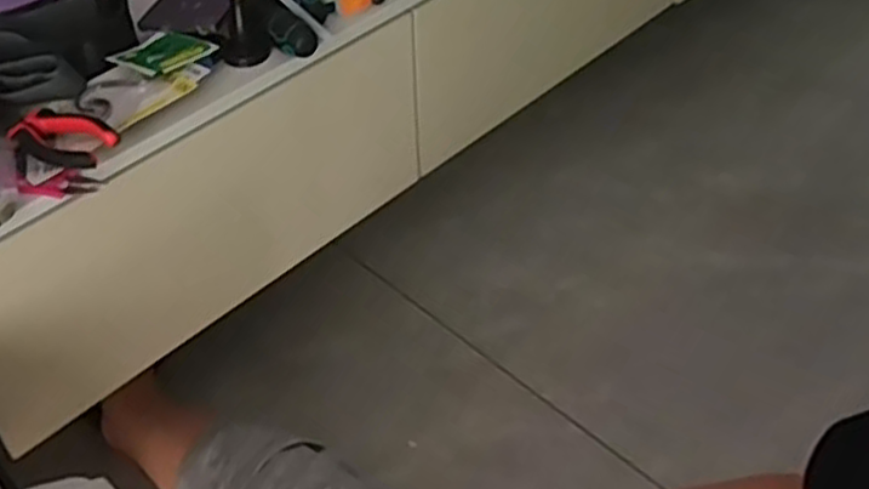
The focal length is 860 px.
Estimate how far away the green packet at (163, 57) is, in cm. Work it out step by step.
Endpoints: (107, 59), (218, 47)
Physical size ≈ 9.7 cm
Apparent size = √((218 - 107)² + (59 - 47)²) = 112 px
Depth = focal length × physical size / apparent size = 860 × 9.7 / 112 = 74.5 cm
